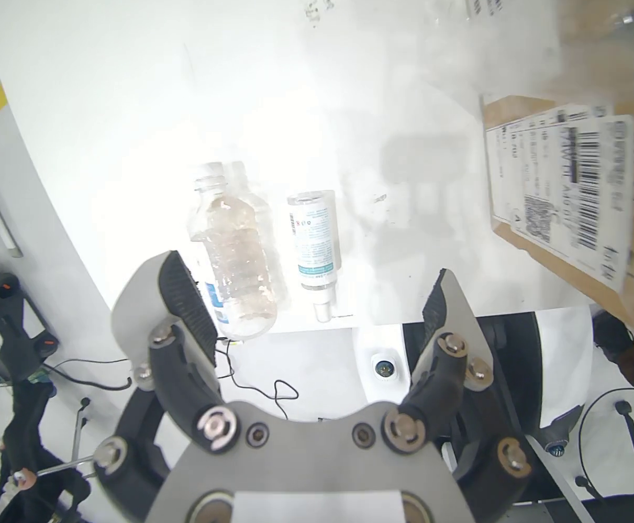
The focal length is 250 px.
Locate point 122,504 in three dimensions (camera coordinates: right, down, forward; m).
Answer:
(-0.048, 0.060, 0.055)

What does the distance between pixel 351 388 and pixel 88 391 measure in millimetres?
1774

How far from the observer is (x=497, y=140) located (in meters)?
0.188

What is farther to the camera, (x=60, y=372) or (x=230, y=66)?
(x=60, y=372)

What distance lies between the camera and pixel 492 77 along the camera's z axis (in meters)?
0.170

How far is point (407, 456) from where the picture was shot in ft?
0.189

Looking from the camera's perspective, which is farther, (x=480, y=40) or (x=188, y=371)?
(x=480, y=40)

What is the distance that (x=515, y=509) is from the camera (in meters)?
0.505

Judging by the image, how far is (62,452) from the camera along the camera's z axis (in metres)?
2.022

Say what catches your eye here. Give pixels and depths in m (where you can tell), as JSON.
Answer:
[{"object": "small spray bottle", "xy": [316, 241], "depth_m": 0.237}, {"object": "clear plastic bottle", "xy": [233, 263]}]

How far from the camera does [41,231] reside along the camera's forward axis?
115.6 centimetres

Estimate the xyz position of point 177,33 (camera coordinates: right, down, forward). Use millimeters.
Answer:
(-131, -213, 216)

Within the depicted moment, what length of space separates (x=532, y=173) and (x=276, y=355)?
1188 mm

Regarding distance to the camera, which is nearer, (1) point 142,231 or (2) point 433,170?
(2) point 433,170

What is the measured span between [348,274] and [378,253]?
0.041 m

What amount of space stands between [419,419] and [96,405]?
95.17 inches

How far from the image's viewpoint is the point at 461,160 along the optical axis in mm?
220

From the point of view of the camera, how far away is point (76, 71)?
0.244 metres
